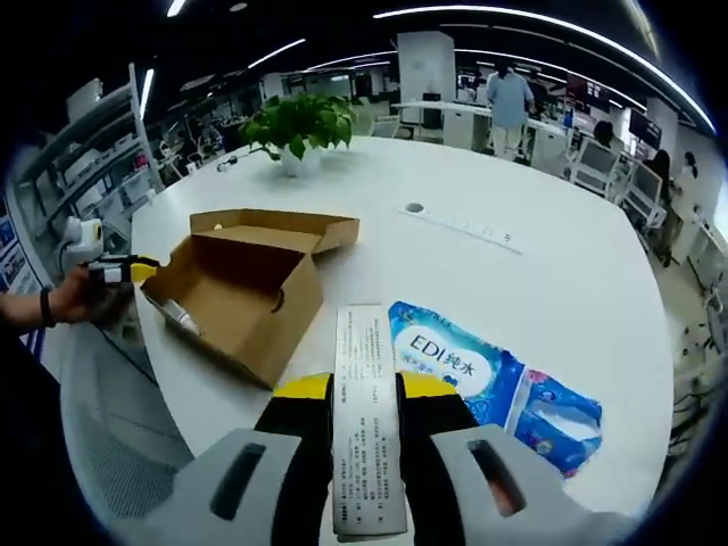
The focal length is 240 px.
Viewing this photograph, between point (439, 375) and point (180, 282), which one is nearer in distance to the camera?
point (439, 375)

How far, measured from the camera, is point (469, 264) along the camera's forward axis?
0.37 metres

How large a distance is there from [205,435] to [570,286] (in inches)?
23.56

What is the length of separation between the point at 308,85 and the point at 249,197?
236.17 inches

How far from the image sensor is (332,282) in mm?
372

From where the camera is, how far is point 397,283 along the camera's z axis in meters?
0.36

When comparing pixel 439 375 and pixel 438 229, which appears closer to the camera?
pixel 439 375

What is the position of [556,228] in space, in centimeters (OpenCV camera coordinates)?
(45.2, -9.7, 42.8)

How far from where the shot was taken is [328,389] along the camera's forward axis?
91 mm

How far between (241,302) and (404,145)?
89.8 centimetres

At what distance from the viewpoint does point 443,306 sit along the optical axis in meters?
0.32

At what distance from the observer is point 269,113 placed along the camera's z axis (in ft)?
1.75

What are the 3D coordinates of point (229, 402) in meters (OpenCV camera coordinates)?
(-0.172, 0.168, 0.233)

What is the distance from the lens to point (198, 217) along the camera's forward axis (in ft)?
1.27

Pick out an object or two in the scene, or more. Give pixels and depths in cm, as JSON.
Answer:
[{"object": "slim white printed carton", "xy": [366, 432], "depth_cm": 8.0}, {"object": "potted plant", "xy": [298, 127], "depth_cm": 59.8}, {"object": "blue wipes pack", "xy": [489, 381], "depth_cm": 19.9}, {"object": "white round table", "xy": [535, 284], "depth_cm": 32.1}]

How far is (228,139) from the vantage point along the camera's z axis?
2362mm

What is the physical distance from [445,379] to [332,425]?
0.16 metres

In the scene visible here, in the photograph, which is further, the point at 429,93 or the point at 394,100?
the point at 394,100
